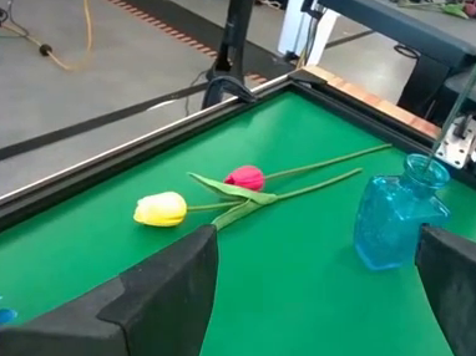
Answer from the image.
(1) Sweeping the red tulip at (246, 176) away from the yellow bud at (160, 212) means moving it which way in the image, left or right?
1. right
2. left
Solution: 1.
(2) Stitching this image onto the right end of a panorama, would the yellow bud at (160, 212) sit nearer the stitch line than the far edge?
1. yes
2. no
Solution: 1.
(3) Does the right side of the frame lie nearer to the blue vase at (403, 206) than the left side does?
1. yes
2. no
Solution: 1.
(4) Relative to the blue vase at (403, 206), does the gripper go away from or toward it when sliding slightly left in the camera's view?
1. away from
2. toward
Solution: 1.
